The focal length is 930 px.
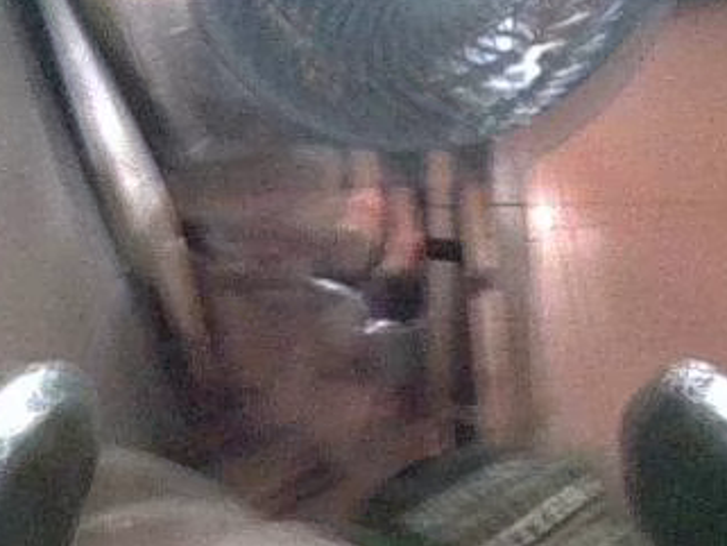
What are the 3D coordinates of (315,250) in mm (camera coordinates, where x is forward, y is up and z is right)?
(999, 23, -52)

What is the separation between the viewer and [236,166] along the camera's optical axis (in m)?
0.897

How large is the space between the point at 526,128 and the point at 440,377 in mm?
373

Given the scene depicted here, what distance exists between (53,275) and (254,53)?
0.471 meters

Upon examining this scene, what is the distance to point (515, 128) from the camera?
470 mm

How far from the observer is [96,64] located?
868 millimetres

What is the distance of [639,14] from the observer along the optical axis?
1.506ft

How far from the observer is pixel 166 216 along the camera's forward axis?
958 mm

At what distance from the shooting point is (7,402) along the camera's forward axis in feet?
0.270

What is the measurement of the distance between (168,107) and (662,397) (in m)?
0.799

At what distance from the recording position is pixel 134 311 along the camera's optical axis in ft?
3.287

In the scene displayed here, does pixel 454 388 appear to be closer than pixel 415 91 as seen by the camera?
No

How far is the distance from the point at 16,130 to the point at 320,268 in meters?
0.342

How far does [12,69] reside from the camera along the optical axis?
809 mm

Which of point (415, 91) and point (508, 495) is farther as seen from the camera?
point (508, 495)

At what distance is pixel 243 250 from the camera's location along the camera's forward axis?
3.236ft

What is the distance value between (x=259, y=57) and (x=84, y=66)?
18.18 inches

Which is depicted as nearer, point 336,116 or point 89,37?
point 336,116

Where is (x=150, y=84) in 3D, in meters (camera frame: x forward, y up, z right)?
(0.845, 0.169, -0.193)

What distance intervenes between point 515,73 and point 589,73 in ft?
0.121

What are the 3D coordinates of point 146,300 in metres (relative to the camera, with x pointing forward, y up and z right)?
(0.998, -0.030, -0.237)
